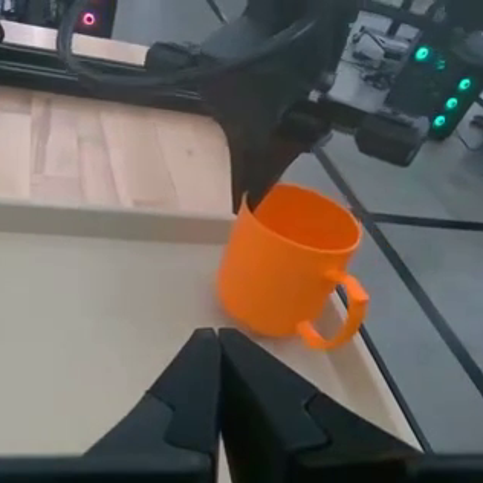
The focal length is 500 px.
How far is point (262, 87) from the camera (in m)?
0.283
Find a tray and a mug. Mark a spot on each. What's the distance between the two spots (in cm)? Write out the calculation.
Tray: at (25, 307), depth: about 34.6 cm
Mug: at (292, 245), depth: about 31.8 cm
Difference in the image plane: about 18.4 cm
Depth difference = 34.6 - 31.8 = 2.8 cm
Straight-line distance = sqrt(difference in the image plane^2 + depth difference^2) = sqrt(18.4^2 + 2.8^2) = 18.6 cm
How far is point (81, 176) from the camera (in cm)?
47.7
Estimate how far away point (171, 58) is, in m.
0.316
